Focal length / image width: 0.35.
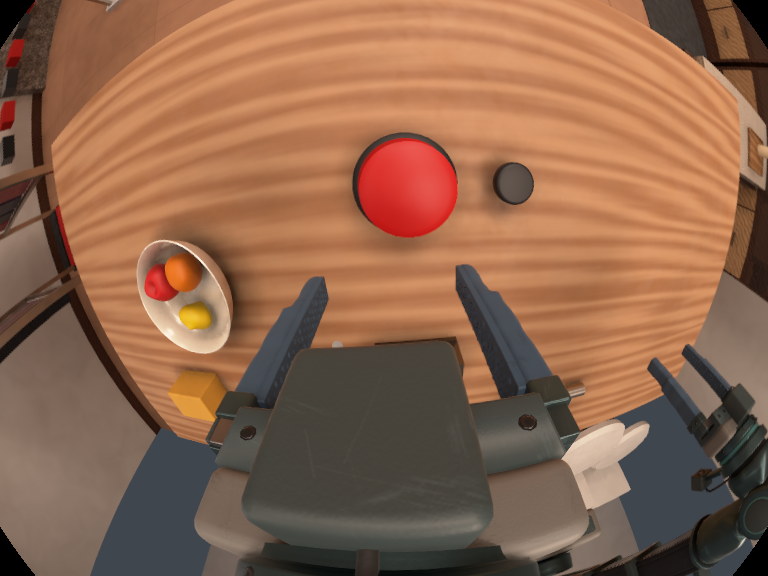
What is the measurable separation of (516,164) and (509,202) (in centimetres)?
4.0

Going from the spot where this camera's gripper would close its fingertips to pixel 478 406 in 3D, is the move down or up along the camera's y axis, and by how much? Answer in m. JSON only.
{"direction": "down", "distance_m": 0.032}

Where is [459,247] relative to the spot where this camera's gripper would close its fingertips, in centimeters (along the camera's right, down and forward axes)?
(8.2, -4.3, 13.1)

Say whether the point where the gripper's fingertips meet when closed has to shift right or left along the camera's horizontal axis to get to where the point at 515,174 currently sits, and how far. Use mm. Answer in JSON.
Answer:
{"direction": "right", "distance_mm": 124}

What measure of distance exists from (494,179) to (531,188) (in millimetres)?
40

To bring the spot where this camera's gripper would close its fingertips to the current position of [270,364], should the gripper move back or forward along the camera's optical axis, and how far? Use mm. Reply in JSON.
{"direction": "back", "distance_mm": 74}

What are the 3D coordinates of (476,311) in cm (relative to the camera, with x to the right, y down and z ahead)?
(4.3, 1.1, 12.2)

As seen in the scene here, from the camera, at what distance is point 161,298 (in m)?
0.278

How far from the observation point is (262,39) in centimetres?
18.9

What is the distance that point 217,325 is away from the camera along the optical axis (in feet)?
1.116

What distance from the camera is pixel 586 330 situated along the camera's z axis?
351 mm

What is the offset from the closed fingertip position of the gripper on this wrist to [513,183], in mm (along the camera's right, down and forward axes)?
(123, -99, 65)

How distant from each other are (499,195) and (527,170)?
0.040 m

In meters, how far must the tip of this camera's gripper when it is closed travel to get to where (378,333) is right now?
0.197

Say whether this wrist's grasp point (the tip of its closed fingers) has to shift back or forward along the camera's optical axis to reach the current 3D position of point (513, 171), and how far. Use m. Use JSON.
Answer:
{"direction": "forward", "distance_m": 0.059}

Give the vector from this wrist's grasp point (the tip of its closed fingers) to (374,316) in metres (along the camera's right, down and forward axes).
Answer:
(-0.016, 0.039, 0.175)

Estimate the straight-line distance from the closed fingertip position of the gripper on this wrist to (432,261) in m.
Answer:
0.151

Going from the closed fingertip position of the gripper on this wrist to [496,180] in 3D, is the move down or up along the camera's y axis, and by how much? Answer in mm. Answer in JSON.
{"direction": "up", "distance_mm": 101}

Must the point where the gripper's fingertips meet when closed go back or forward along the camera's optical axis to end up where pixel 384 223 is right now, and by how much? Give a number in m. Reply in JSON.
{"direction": "forward", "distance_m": 0.059}

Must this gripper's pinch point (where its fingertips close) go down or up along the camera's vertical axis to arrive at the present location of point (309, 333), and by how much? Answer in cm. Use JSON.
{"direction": "down", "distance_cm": 2.6}
